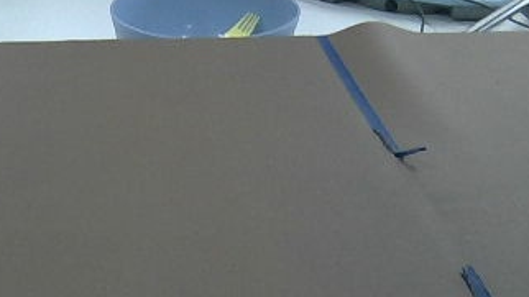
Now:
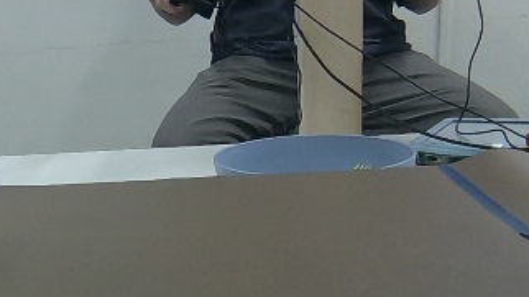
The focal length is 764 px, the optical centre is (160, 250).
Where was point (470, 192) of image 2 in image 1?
[340, 75]
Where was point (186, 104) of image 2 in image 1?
out of view
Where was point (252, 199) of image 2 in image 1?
[147, 73]
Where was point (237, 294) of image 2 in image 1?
[135, 195]
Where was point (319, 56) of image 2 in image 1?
out of view
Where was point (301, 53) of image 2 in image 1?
out of view
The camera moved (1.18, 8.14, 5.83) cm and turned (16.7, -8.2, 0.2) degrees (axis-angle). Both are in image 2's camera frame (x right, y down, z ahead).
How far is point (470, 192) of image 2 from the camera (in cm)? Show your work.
In image 1: (340, 75)
Lens distortion: small
Corrected for the turn = (340, 75) rotated by (-16.7, 8.2, -0.2) degrees = (455, 298)
Parallax in y = 298 - 192 = 106 px
Pixels from centre = 298 - 250 = 48 px
Depth = (focal length × move down - pixels from centre × move ahead) / parallax = (764 × 8.14 - 48 × 5.83) / 106 = (6218.96 - 279.84) / 106 = 5939.12 / 106 = 56.0 cm
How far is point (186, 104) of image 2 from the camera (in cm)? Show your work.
In image 1: out of view, so can't triangulate
Depth by eye ≈ 144.3 cm
